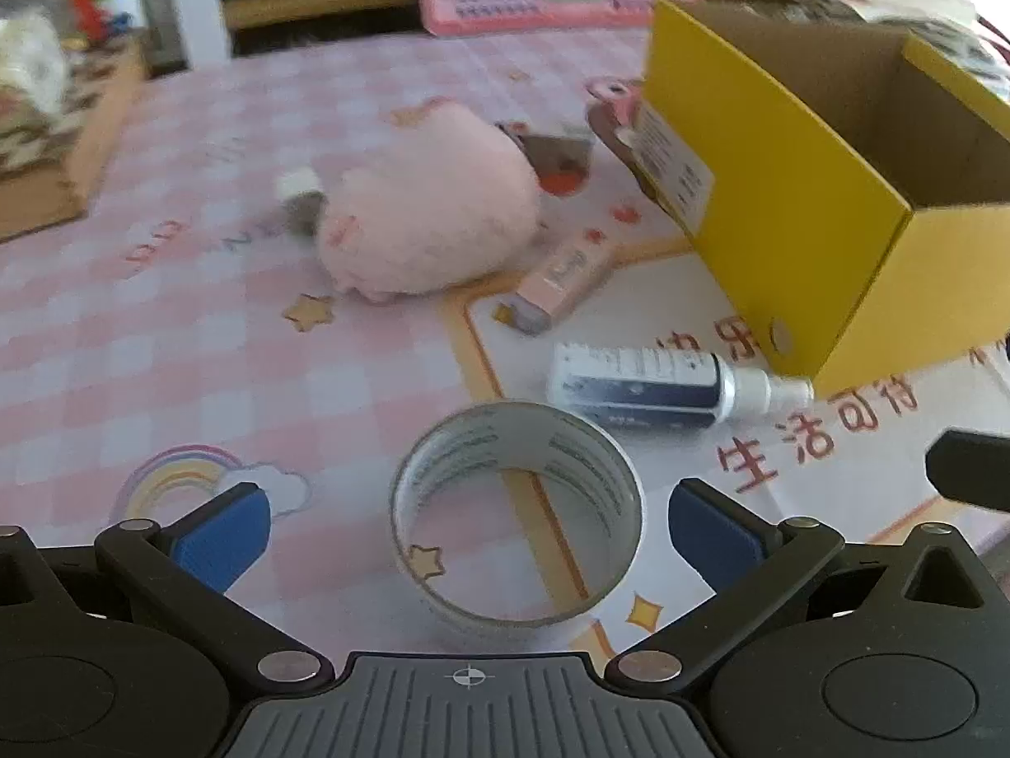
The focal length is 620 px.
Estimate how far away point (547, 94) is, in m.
0.467
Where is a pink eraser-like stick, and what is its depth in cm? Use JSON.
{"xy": [565, 277], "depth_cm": 29.9}
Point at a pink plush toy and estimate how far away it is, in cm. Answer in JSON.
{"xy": [429, 207], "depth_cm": 27.2}
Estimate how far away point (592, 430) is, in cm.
20.8
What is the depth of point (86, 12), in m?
0.459
